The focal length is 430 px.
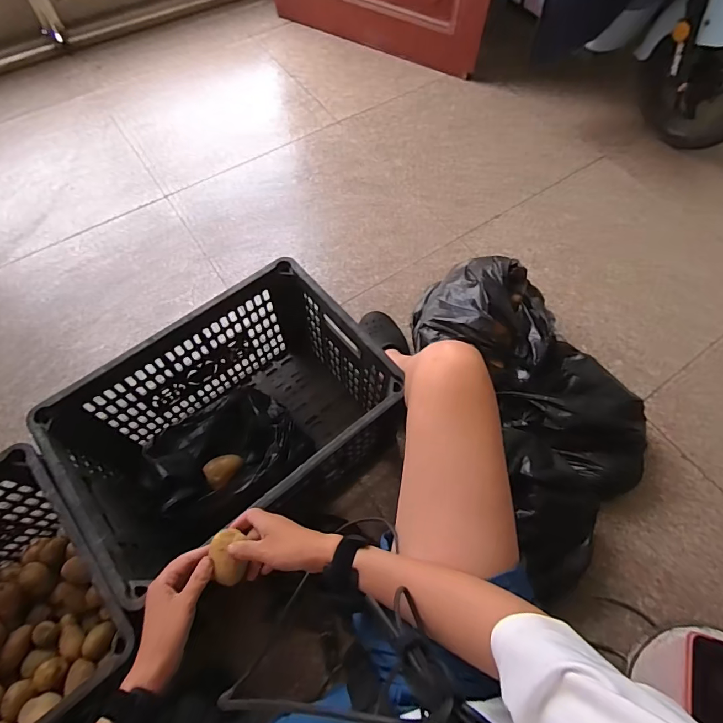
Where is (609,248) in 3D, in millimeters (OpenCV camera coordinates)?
(669, -305, 1168)

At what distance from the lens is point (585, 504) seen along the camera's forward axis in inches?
30.97

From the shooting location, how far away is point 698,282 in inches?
43.97

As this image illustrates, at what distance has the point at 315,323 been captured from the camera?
33.27 inches

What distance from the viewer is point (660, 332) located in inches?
41.05

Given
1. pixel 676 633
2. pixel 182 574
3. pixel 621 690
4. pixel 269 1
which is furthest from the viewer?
pixel 269 1

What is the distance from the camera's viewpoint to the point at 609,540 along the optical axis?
2.731 feet

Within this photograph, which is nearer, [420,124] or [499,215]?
[499,215]

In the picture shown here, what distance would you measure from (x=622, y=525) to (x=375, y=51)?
1657mm

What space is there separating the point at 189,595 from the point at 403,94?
1.53 meters

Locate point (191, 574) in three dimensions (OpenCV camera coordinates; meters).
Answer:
(-0.183, 0.231, 0.467)

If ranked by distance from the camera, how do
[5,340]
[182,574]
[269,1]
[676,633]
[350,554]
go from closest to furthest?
[350,554], [182,574], [676,633], [5,340], [269,1]

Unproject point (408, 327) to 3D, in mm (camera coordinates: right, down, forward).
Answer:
(113, -83, 1035)

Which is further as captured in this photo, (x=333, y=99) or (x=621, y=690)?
(x=333, y=99)

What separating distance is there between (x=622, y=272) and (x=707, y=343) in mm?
256

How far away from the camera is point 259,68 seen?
1467 millimetres

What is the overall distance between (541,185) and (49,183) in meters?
1.40

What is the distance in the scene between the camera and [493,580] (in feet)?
1.40

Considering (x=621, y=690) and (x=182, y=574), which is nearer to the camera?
(x=621, y=690)

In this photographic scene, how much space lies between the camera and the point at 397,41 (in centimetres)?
150.0

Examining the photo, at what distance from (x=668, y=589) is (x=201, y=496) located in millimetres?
847

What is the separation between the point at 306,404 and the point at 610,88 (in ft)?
4.56

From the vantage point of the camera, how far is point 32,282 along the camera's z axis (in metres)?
1.04
